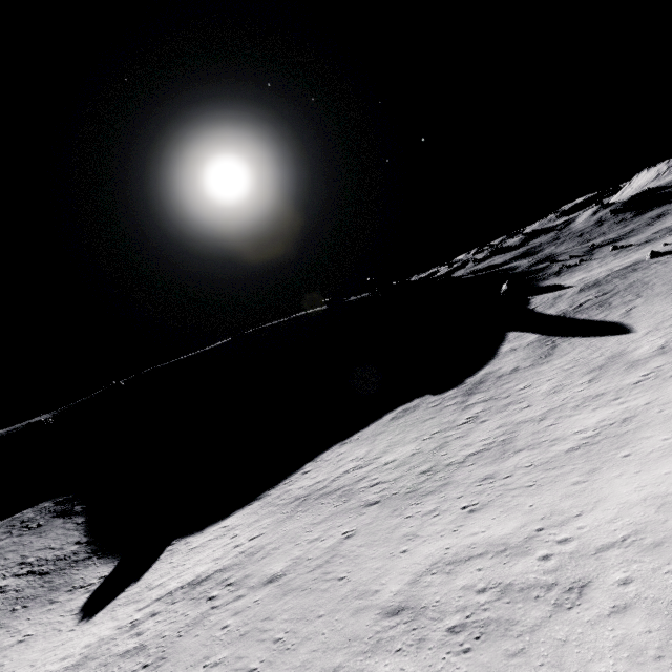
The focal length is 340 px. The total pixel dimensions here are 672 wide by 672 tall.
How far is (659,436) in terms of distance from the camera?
46.2 ft

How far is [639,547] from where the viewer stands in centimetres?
945

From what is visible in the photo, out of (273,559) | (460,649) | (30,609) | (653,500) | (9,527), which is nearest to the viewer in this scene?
(460,649)

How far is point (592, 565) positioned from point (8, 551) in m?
54.5

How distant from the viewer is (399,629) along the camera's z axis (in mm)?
10609

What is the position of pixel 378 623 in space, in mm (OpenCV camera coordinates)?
(1421, 9595, 11227)

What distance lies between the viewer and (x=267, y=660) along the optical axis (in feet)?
38.5

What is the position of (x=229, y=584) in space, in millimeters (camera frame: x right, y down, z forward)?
(-5893, 13730, 18578)

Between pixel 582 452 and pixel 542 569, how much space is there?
778 cm

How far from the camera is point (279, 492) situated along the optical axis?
31.4 m

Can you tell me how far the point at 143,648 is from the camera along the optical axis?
16250 millimetres

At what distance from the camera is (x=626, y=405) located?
18.2 metres

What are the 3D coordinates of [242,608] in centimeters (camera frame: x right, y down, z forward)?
(-437, 1268, 1564)

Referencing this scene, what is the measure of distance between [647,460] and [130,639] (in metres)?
26.0

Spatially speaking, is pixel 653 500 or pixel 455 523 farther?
pixel 455 523

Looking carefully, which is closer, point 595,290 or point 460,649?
point 460,649

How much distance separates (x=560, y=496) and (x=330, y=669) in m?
10.4

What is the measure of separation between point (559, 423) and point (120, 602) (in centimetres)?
3200

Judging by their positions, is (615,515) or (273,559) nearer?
(615,515)

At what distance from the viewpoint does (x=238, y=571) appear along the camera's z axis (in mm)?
19609

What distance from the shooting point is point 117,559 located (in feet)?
105

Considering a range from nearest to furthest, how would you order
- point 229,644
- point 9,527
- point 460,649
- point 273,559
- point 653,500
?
1. point 460,649
2. point 653,500
3. point 229,644
4. point 273,559
5. point 9,527

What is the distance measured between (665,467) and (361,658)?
12266 millimetres
